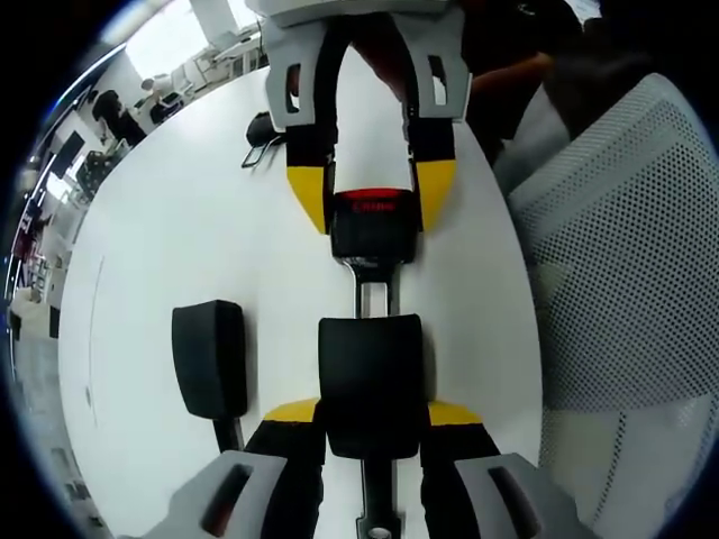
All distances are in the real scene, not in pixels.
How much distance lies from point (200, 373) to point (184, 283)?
9.2 cm

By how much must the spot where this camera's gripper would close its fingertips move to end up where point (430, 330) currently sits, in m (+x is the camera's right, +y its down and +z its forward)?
(0.031, -0.033, 0.015)

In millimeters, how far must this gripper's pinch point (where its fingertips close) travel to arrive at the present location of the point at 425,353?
36

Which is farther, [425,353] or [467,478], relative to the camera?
[425,353]

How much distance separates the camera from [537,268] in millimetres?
143

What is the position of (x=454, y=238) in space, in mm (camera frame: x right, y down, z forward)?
(55, -31, 146)

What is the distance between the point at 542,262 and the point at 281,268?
7.24 inches

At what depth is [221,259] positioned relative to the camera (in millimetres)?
160

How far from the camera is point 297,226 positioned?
16.0 cm

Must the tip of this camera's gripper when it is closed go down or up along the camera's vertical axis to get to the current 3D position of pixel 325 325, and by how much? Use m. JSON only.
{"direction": "up", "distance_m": 0.040}

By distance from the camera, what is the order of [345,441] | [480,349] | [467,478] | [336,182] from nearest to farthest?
1. [467,478]
2. [345,441]
3. [480,349]
4. [336,182]

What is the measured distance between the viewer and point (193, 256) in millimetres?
165

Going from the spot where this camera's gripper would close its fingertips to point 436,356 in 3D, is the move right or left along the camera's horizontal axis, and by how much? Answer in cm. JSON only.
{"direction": "right", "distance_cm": 3.4}

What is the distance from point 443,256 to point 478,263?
0.076ft

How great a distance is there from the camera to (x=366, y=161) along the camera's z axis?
17.3cm

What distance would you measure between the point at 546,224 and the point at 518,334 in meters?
0.081

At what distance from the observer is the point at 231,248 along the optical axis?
0.162 metres

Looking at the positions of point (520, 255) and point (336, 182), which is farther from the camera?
point (336, 182)

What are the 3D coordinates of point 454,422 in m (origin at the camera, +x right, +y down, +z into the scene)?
(0.032, 0.051, 0.075)

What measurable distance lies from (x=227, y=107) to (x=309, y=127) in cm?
33.8

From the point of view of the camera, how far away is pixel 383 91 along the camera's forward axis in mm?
210

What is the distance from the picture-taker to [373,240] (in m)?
0.130

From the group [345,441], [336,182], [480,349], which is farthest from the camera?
[336,182]

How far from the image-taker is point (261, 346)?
0.138 metres

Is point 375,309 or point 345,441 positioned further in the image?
point 375,309

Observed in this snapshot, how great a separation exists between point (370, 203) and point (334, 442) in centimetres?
12.9

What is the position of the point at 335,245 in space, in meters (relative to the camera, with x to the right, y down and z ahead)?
(-0.020, -0.023, 0.134)
